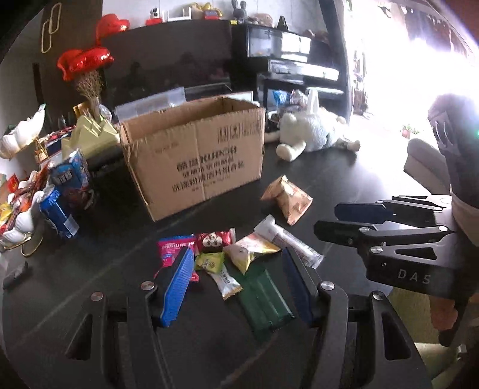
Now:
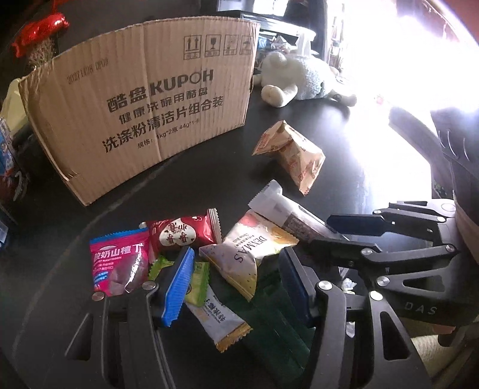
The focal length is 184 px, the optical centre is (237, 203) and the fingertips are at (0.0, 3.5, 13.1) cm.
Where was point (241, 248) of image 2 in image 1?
[242, 246]
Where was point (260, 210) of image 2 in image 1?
[260, 232]
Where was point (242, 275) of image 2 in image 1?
[241, 259]
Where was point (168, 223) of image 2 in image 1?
[207, 234]
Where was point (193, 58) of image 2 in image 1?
[224, 140]
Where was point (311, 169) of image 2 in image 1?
[298, 208]
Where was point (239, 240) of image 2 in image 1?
[242, 243]
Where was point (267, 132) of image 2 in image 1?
[271, 184]
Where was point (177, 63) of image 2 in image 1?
[214, 144]
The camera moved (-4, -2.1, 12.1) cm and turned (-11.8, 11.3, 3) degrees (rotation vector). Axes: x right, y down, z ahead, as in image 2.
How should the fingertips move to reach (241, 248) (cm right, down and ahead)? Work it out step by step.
In image 1: (242, 246)
Lens distortion: small
Without the rotation = (242, 246) rotated by (11.8, -11.3, -3) degrees = (207, 208)
Disparity in y = 208 - 248 = -40 px
Pixels from centre = 208 - 203 = 5 px
Depth = (focal length · move down - pixels from centre · move ahead) / disparity = (184 · (-2.1) - 5 · 12.1) / (-40) = (-386.4 - 60.5) / (-40) = -446.9 / (-40) = 11.2 cm
Right of the camera = (x - centre x) · depth / focal length = (241 - 237) · 11.2 / 184 = 0.2 cm
Down from the camera = (y - centre y) · depth / focal length = (248 - 203) · 11.2 / 184 = 2.7 cm
From the fingertips = (right, down, depth) - fingertips = (0.2, 2.7, 11.2) - (0.0, 3.5, 13.1) = (0.2, -0.8, -1.9) cm
Between the fingers? maybe
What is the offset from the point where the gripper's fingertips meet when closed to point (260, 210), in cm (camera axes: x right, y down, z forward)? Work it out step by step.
In image 1: (260, 232)
Lens distortion: small
Without the rotation = (260, 232) rotated by (11.8, -11.3, -3) degrees = (224, 193)
Disparity in x = 224 - 260 = -36 px
Pixels from centre = 224 - 237 = -13 px
Depth = (focal length · move right - pixels from centre · move ahead) / disparity = (184 · (-4) - (-13) · 12.1) / (-36) = (-736 - (-157.3)) / (-36) = -578.7 / (-36) = 16.1 cm
Right of the camera = (x - centre x) · depth / focal length = (260 - 237) · 16.1 / 184 = 2.0 cm
Down from the camera = (y - centre y) · depth / focal length = (210 - 203) · 16.1 / 184 = 0.6 cm
From the fingertips = (right, down, depth) - fingertips = (2.0, 0.6, 16.1) - (0.0, 3.5, 13.1) = (2.0, -2.9, 3.0) cm
Between the fingers? no
